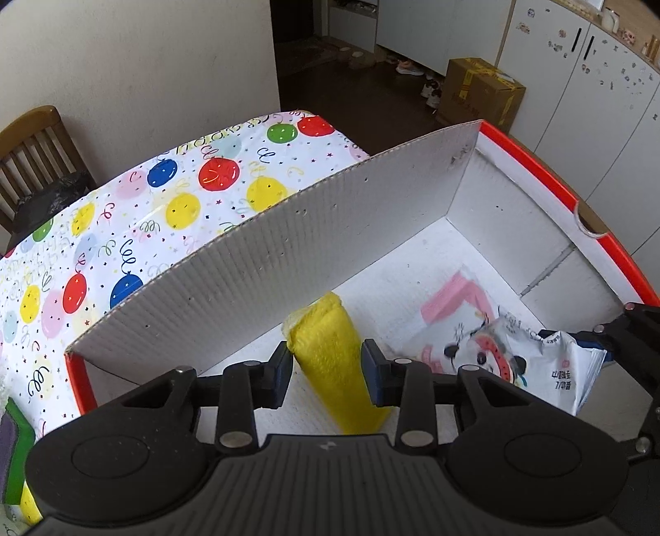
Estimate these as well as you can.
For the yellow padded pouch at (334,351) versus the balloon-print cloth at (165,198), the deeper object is the balloon-print cloth.
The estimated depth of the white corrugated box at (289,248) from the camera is 16.0 cm.
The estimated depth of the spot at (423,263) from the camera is 24.6 cm.
